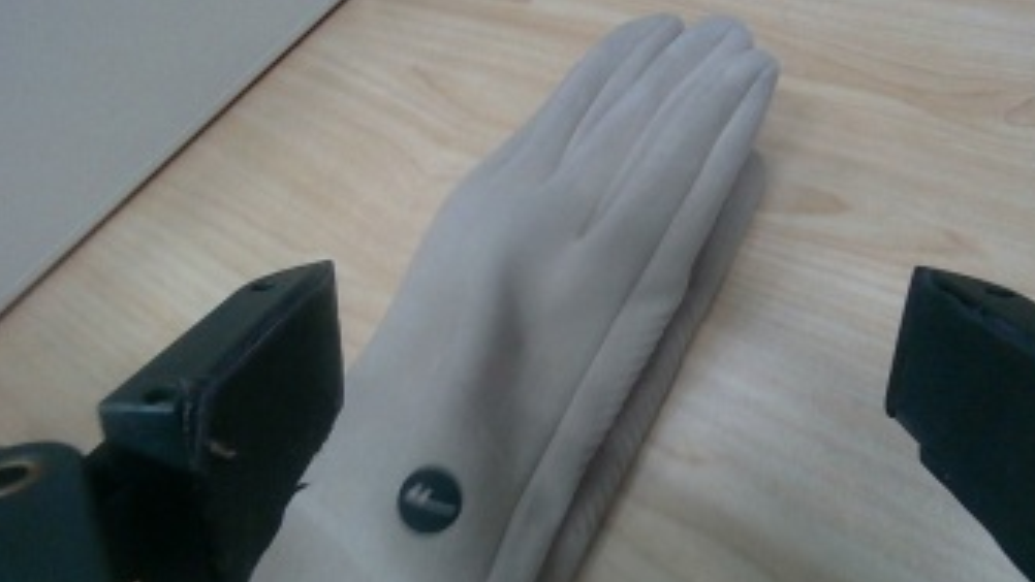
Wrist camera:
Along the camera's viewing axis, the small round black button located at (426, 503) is 16 cm out.
